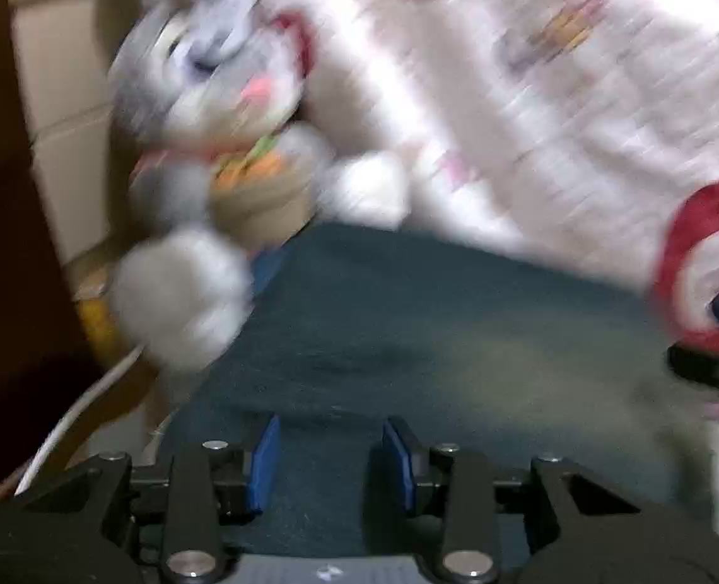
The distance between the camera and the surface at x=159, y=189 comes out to 38 cm.
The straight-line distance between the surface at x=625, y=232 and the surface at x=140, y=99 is 48 cm.
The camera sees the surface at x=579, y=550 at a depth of 6 cm.
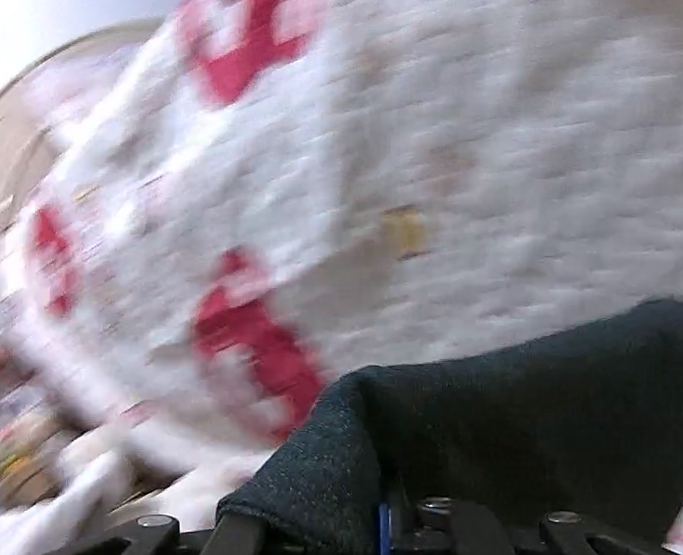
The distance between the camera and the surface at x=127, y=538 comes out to 8 cm.
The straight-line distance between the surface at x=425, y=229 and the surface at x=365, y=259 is 6 cm.
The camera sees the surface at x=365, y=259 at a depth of 49 cm.
